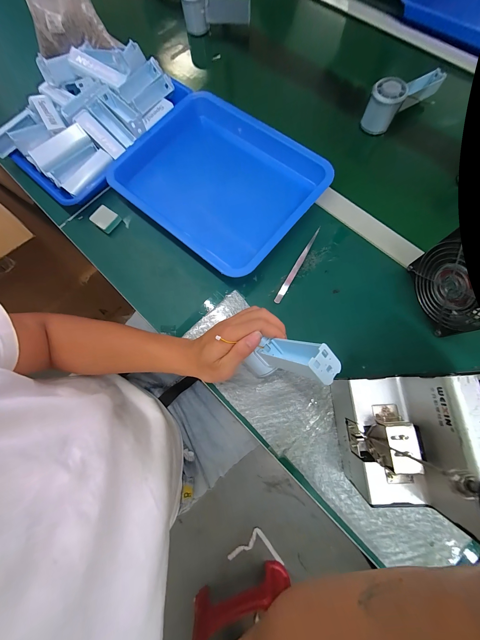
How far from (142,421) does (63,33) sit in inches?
29.62

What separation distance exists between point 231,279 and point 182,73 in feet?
2.160

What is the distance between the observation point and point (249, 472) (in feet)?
3.268

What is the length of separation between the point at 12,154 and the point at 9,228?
0.149m

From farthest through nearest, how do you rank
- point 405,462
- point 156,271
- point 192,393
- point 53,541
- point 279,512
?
point 279,512 > point 192,393 > point 156,271 > point 405,462 > point 53,541

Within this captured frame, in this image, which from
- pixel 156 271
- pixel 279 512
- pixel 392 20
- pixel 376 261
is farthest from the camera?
pixel 279 512

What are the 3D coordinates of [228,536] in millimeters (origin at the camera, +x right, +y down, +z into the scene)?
(-47, 866, 919)

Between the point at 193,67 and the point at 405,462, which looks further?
the point at 193,67

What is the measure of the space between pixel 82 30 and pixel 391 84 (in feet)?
1.993

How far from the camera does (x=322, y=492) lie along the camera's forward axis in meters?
0.294

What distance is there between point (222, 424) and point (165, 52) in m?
0.952

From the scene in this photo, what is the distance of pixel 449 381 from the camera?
0.626 ft

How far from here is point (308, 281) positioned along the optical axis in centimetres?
37.1

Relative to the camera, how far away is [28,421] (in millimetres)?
201

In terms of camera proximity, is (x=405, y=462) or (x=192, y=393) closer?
(x=405, y=462)

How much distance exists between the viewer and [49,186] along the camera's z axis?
0.427 metres

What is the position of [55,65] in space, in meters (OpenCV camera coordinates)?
(-0.346, -0.478, 0.432)

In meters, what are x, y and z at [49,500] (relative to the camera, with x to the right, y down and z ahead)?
(-0.153, 0.146, 0.186)

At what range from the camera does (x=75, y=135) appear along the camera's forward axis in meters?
0.419

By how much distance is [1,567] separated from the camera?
0.476 ft

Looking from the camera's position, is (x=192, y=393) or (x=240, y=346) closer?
(x=240, y=346)

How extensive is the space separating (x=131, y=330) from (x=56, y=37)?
63.7 centimetres

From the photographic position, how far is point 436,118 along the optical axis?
45.3cm
